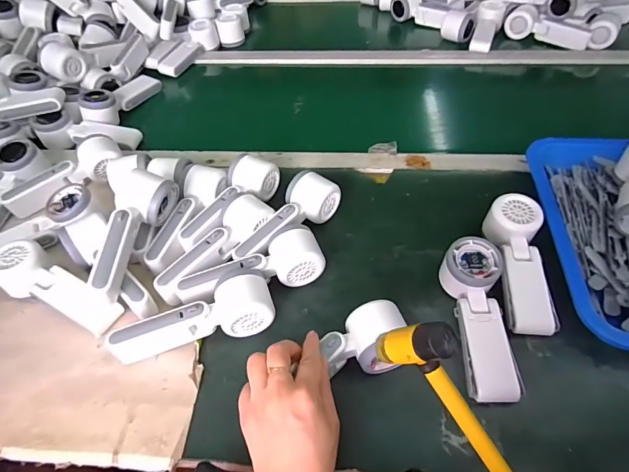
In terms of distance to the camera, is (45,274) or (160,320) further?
(45,274)

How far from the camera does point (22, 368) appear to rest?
1.452ft

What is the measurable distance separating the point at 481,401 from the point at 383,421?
0.097 metres

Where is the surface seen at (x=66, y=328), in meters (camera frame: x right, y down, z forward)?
(-0.279, 0.104, 0.459)

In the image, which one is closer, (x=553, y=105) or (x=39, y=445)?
(x=39, y=445)

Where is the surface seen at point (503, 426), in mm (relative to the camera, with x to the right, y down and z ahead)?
(177, 178, 381)

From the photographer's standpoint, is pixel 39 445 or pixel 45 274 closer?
pixel 39 445

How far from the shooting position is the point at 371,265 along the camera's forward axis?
51.0 cm

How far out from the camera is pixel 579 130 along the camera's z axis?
1.328 metres

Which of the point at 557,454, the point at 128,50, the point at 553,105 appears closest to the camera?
the point at 557,454

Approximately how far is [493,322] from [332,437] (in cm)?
20.6

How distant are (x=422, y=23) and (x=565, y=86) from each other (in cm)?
64.9

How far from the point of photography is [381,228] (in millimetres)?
552

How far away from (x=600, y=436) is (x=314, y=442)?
26.9 cm

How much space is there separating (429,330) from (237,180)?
14.61 inches

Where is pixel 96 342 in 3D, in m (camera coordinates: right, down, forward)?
(-0.240, 0.117, 0.447)

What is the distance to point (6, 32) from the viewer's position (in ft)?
2.570

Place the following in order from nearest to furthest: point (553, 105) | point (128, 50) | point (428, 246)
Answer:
point (428, 246), point (128, 50), point (553, 105)

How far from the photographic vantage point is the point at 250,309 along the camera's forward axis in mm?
424

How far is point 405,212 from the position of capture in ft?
1.872

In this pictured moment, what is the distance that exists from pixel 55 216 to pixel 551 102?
147.8 centimetres

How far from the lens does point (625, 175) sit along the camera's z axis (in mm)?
504

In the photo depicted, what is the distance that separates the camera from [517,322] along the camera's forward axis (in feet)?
1.414
